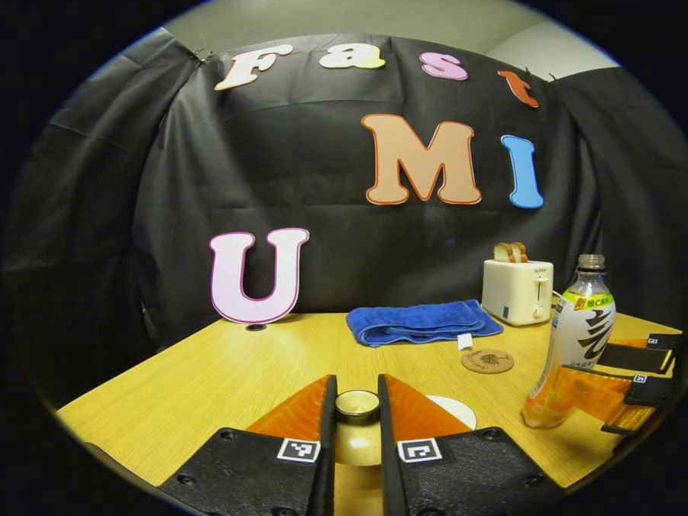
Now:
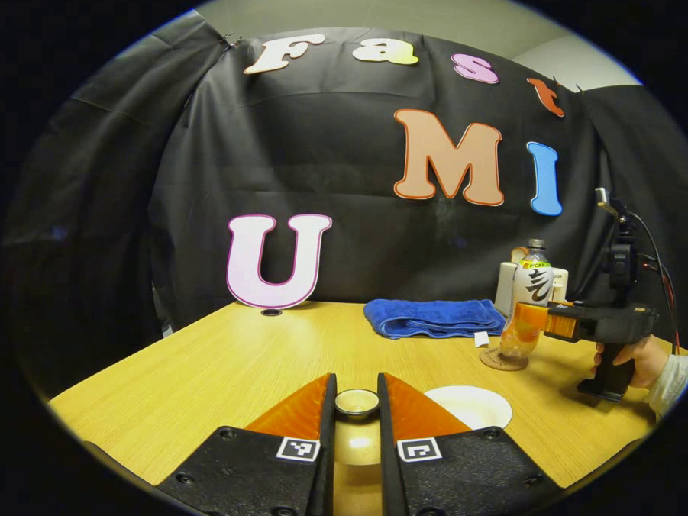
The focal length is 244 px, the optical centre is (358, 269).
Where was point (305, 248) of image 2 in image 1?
[284, 262]
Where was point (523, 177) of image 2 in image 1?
[500, 172]
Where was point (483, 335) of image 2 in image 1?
[467, 337]
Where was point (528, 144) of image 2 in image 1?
[502, 138]
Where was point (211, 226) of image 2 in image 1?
[193, 246]
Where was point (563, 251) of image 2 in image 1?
[548, 243]
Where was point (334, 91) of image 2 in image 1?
[302, 102]
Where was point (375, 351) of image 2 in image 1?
[355, 360]
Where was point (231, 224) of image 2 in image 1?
[212, 242]
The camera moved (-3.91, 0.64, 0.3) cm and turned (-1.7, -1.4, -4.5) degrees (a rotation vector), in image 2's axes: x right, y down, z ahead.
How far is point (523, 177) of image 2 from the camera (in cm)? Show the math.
Same point in image 1: (500, 172)
Lens distortion: too large to triangulate
Depth by eye ≈ 61.1 cm
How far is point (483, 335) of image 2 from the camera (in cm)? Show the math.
Same point in image 1: (467, 337)
Lens distortion: too large to triangulate
Depth by eye ≈ 43.6 cm
